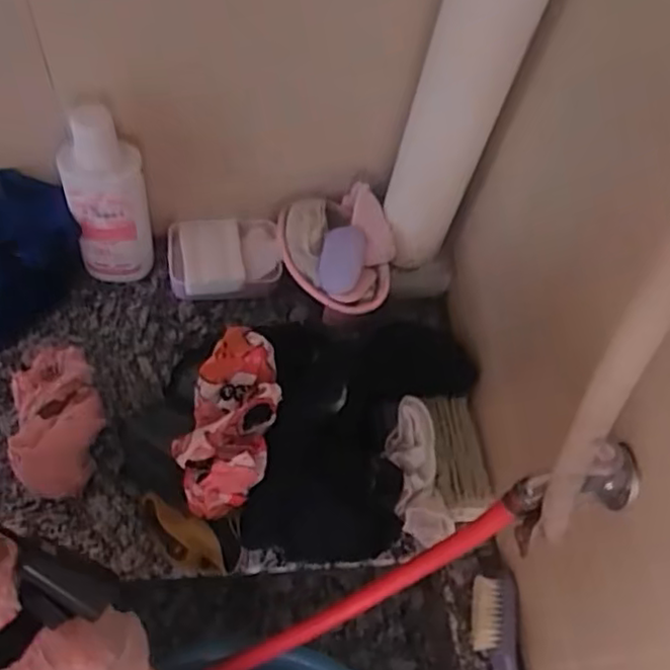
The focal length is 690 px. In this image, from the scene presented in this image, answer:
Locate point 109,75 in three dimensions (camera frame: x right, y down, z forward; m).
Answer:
(-0.215, -0.245, 0.678)

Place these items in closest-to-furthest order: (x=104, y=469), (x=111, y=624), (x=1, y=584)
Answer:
1. (x=1, y=584)
2. (x=111, y=624)
3. (x=104, y=469)

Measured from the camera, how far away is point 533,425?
0.760m

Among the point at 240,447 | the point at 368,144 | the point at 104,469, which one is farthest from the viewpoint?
the point at 368,144

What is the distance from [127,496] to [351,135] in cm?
43.4

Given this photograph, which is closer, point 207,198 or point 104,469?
point 104,469

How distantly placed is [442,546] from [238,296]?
14.99 inches

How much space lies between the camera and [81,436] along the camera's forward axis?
621 millimetres

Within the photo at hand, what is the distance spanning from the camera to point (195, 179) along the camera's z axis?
80.6cm

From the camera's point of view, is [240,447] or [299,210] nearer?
[240,447]

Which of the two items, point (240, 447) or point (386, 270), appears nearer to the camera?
point (240, 447)

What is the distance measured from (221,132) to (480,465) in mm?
432

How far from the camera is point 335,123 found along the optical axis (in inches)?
28.78

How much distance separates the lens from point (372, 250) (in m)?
0.773

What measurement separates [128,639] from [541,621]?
1.233ft

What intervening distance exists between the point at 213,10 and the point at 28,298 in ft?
1.186

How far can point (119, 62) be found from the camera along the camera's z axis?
661mm

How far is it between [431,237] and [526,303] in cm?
14.1

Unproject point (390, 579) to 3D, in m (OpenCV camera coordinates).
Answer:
(0.049, 0.216, 0.598)

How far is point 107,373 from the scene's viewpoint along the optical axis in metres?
0.734

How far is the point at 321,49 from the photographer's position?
63.7 centimetres

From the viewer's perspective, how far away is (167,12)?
601mm

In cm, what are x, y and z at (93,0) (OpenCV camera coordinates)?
(-20.2, -27.6, 59.9)
